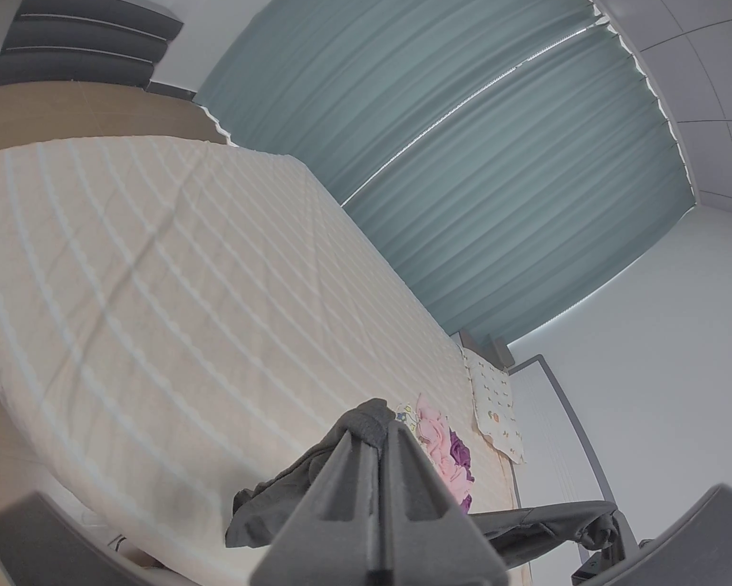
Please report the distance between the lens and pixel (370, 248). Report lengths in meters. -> It's roughly 1.351 m from the lens.
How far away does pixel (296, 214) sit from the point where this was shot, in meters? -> Roughly 0.892 m.
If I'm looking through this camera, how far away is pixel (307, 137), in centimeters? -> Estimated at 155.0 cm.
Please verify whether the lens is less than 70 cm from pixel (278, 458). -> yes
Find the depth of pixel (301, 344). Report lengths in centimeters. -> The camera is 54.7 cm from pixel (301, 344).
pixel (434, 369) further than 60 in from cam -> no
